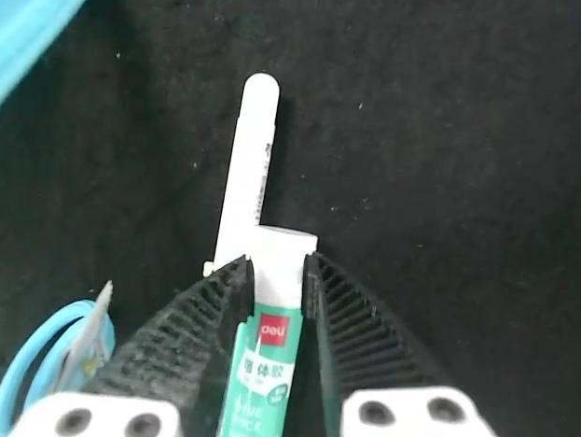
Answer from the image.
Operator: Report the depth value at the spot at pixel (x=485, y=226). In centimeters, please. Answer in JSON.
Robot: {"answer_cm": 13.7}
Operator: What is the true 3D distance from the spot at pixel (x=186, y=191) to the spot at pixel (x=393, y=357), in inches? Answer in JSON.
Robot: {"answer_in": 3.7}
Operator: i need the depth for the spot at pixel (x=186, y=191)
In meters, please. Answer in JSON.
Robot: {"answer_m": 0.152}
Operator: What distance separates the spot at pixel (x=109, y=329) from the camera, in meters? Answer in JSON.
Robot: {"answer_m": 0.157}
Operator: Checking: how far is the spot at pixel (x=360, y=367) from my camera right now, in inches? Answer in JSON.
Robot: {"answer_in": 3.5}
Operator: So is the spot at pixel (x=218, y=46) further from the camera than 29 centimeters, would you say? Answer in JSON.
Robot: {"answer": false}
